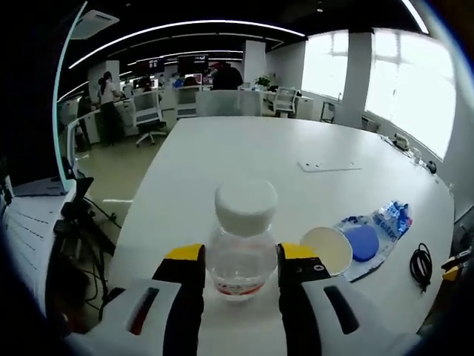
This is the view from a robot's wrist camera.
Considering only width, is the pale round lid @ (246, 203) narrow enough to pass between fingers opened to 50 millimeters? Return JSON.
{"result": true}
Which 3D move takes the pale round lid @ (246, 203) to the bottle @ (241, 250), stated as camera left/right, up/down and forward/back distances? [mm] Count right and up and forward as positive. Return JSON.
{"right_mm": -2, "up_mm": -30, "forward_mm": 12}
